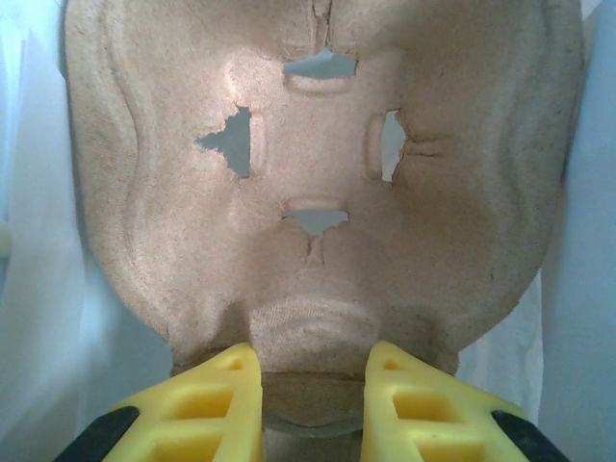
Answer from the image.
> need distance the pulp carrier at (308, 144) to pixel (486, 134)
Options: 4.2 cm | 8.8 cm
4.2 cm
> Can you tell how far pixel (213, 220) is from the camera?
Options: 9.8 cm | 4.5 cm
9.8 cm
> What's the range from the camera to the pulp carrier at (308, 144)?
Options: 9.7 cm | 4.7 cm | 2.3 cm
9.7 cm
